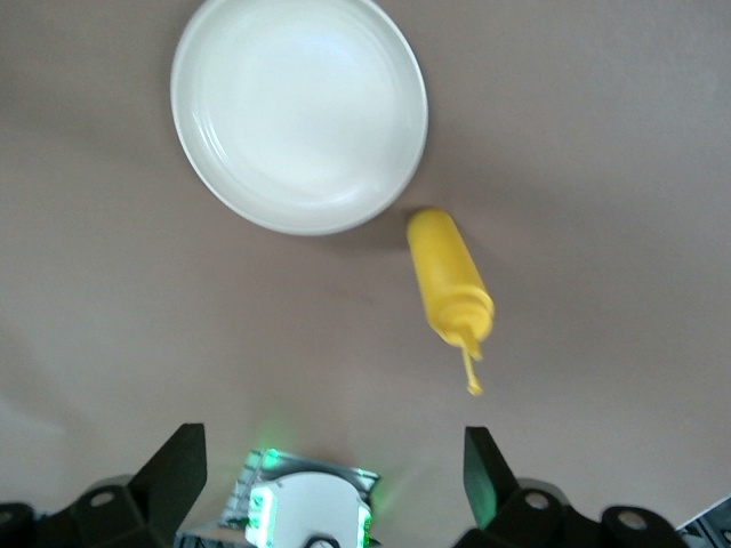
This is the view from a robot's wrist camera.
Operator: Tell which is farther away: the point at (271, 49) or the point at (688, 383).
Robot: point at (688, 383)
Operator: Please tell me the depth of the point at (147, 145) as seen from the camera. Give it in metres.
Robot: 0.378
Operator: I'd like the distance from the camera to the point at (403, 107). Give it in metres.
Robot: 0.357
